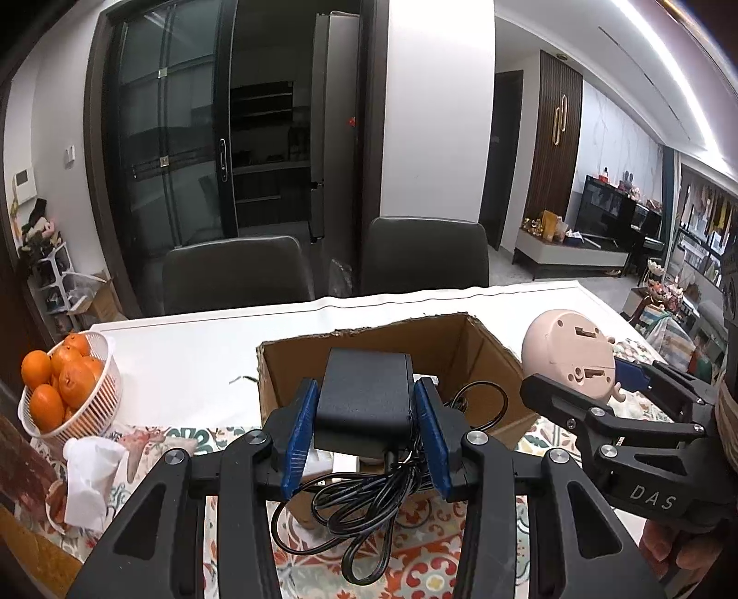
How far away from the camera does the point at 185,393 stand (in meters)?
0.368

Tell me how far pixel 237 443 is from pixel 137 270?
1.815 meters

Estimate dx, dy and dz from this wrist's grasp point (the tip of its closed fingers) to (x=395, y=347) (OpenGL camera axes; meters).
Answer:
(0.032, -0.002, -0.175)

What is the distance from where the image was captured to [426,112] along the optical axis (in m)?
1.075

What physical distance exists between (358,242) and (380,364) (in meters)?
1.552

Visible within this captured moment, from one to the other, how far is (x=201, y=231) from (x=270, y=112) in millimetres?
2142

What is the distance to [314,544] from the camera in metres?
0.220

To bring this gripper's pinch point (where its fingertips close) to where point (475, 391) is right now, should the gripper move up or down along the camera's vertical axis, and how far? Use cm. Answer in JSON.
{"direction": "down", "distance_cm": 5.6}

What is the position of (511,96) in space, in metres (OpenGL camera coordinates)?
(1.506, 2.249, -1.997)

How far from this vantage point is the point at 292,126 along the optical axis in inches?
102.57

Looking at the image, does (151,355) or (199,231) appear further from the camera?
(199,231)

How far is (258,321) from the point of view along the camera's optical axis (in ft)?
1.733

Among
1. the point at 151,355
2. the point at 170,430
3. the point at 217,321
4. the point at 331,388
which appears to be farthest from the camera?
the point at 217,321

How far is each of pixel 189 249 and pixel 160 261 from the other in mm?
1074

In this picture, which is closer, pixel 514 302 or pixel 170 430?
pixel 170 430

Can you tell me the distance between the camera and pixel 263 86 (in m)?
2.209

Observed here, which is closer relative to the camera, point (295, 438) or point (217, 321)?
point (295, 438)

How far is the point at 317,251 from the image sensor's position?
1689mm

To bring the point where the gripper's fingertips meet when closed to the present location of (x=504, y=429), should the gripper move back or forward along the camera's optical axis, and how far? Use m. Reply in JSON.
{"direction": "forward", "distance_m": 0.054}

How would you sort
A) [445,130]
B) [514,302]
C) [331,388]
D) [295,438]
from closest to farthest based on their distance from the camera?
[295,438], [331,388], [514,302], [445,130]

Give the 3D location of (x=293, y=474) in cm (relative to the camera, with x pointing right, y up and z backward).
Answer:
(-2.1, -4.6, -7.0)

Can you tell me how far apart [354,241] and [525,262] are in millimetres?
1854

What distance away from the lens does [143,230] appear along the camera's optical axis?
1164 mm

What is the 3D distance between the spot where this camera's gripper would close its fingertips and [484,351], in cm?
20.5

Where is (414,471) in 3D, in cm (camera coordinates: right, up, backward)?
(2.0, -6.6, -10.4)

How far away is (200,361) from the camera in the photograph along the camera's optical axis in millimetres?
429

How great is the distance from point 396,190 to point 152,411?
1308 millimetres
